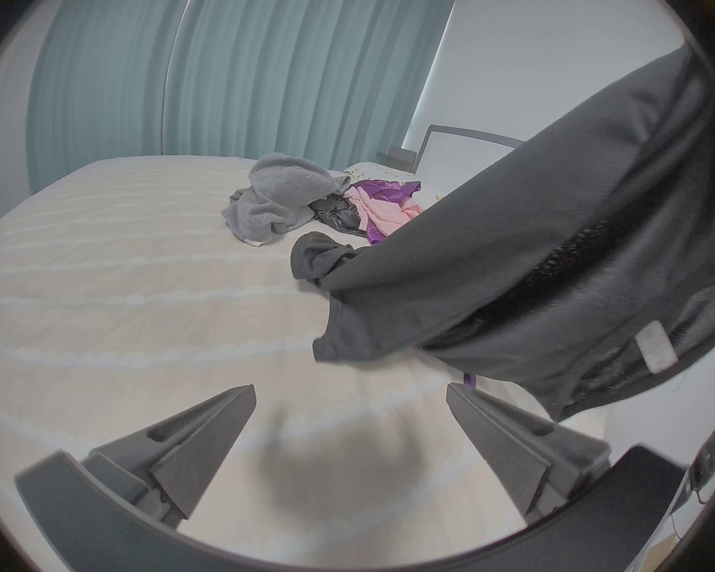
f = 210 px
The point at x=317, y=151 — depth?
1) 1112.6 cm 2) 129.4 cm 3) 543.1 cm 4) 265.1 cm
2
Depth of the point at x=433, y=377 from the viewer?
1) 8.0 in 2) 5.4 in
1
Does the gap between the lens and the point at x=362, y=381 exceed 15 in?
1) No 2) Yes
1
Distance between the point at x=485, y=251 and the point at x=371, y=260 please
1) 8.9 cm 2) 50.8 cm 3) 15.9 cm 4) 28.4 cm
1
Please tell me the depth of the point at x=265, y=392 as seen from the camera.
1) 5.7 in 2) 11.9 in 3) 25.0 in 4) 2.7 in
1
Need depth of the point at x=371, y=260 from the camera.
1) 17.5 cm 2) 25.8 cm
1
